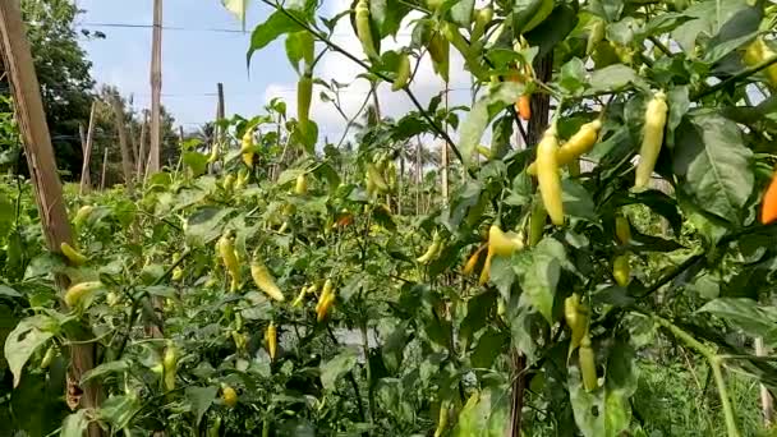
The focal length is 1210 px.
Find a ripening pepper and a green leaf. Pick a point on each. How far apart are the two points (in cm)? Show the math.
Ripening pepper: pixel (651, 139), depth ≈ 116.7 cm
Green leaf: pixel (715, 165), depth ≈ 116.4 cm
Offset in the image plane ≈ 6.6 cm
Depth offset = 116.7 − 116.4 = 0.3 cm
Total distance = √(offset in the image plane² + depth offset²) = √(6.6² + 0.3²) = 6.6 cm
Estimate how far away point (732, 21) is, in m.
1.196
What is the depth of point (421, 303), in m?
1.625
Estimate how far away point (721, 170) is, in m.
1.164
